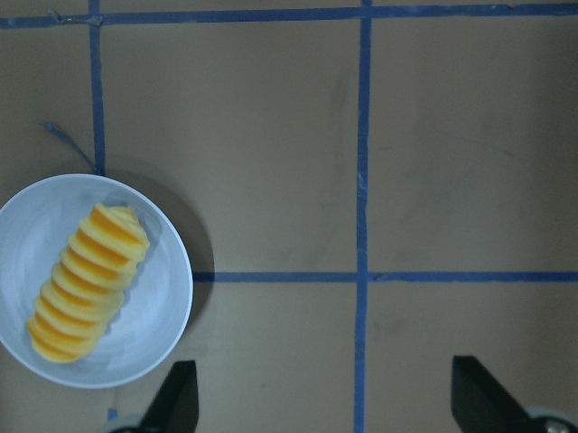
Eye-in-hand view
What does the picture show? A white plate holding a yellow, ridged, sliced-looking item sits on a brownish-grey surface marked with blue lines, with dark gripper fingers at the bottom edge.
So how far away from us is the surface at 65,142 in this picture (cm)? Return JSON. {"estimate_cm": 42.7}
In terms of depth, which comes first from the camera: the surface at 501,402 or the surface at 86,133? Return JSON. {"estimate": "surface at 501,402"}
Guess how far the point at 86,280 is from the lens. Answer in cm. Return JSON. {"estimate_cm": 40.2}
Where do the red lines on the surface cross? The lines on the surface are blue, not red, and they cross in several places, including right of centre.
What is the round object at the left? A white plate or shallow bowl
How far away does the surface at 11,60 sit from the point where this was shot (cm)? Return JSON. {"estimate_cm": 41.8}
